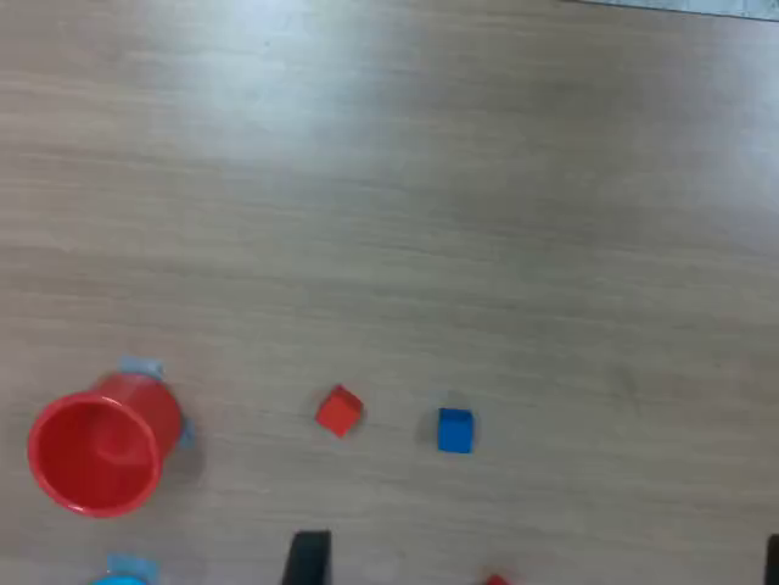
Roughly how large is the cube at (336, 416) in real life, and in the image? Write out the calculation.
Actual size ≈ 3.1 cm
Endpoints: (327, 428), (353, 395)
Size in pixels = √((353 - 327)² + (428 - 395)²) = 42 px
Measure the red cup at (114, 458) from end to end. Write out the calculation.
Actual size ≈ 9.1 cm
Endpoints: (82, 392), (138, 506)
Size in pixels = √((138 - 82)² + (506 - 392)²) = 127 px
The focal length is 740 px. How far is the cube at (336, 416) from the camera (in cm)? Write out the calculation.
Depth = focal length · actual size / size in pixels = 740 · 3.1 / 42 = 54.6 cm
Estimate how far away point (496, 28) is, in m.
0.52
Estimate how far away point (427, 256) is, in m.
0.56
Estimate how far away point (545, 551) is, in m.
0.61
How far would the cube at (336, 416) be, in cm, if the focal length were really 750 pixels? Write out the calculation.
Depth = focal length · actual size / size in pixels = 750 · 3.1 / 42 = 55.4 cm
